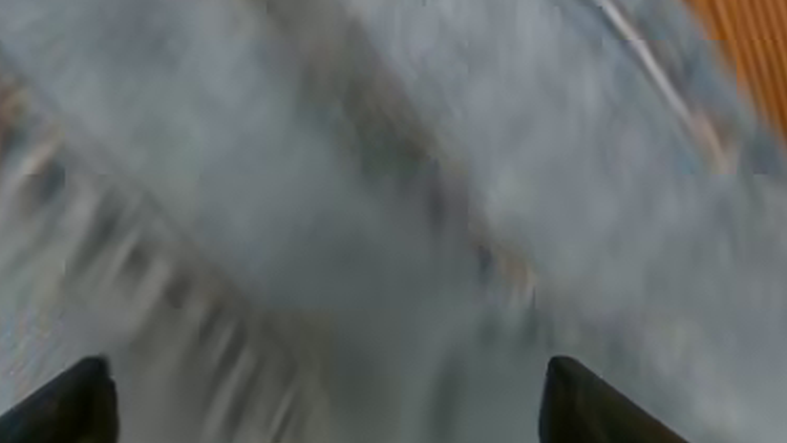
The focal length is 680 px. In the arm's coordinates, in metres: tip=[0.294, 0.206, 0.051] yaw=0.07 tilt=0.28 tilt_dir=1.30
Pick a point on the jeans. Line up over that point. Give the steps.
Jeans: at (196, 74)
Spot straight below the gripper: (306, 246)
Gap right in the image ~ -0.024 m
Gap up in the image ~ 0.039 m
Image right, in the arm's axes = (cos(yaw), sin(yaw)) = (cos(0.07), sin(0.07)) = (0.998, 0.070)
Image up, in the arm's axes = (-sin(yaw), cos(yaw)) = (-0.070, 0.998)
Move = gap right * image right + gap up * image up = -0.024 * (0.998, 0.070) + 0.039 * (-0.070, 0.998) = (-0.027, 0.037) m
New position = tip + move = (0.294, 0.206) + (-0.027, 0.037) = (0.267, 0.243) m
Length of the move = sqrt((-0.027)**2 + 0.037**2) = 0.046 m
Lined up already (within 0.02 m)? 0.046 >= 0.02, so no
